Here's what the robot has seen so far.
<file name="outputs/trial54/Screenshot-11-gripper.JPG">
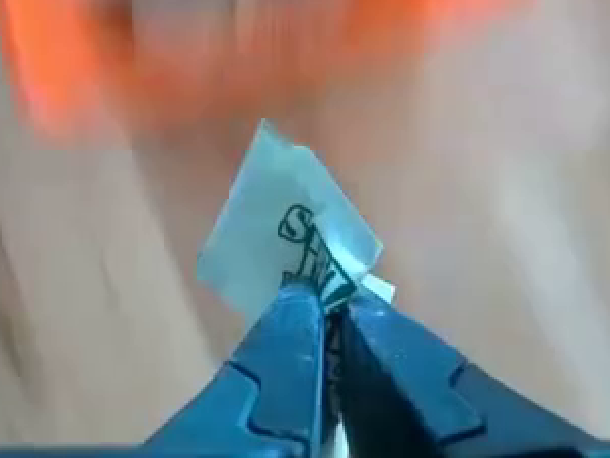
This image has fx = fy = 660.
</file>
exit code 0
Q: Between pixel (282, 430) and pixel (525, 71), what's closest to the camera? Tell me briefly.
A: Pretty sure it's pixel (282, 430).
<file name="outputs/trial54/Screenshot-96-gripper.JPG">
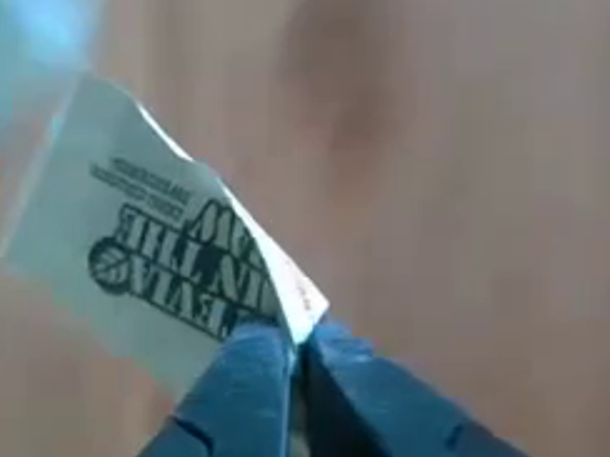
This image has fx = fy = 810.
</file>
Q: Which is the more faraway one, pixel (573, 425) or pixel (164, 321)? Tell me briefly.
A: Pixel (573, 425), I'd say.
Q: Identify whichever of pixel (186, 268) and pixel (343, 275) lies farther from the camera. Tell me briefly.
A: Pixel (343, 275) is further.
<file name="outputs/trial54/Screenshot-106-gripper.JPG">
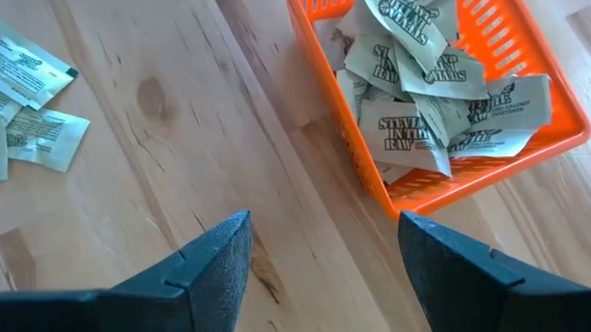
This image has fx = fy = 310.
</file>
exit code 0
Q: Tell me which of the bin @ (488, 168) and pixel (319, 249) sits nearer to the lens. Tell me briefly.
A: The bin @ (488, 168) is in front.
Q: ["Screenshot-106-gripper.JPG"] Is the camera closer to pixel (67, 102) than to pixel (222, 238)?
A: No
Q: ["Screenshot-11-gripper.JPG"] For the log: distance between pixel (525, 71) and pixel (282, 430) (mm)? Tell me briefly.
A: About 151 millimeters, straight-line.
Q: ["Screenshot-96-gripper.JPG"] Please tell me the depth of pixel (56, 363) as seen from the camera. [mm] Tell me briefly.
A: I'd say 132 millimeters.
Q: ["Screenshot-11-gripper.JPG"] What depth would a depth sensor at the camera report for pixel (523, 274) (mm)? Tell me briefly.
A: Roughly 179 millimeters.
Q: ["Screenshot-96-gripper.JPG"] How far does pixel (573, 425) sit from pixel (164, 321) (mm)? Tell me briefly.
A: ~70 millimeters
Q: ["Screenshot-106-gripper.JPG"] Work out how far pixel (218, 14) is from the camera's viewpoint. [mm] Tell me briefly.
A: 212 millimeters, roughly.
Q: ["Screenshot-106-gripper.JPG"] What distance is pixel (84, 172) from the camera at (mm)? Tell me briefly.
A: Close to 190 millimeters.
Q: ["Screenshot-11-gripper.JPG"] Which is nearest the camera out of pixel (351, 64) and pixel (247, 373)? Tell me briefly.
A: pixel (247, 373)
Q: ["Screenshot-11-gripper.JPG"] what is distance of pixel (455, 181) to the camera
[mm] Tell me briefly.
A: 182 millimeters, roughly.
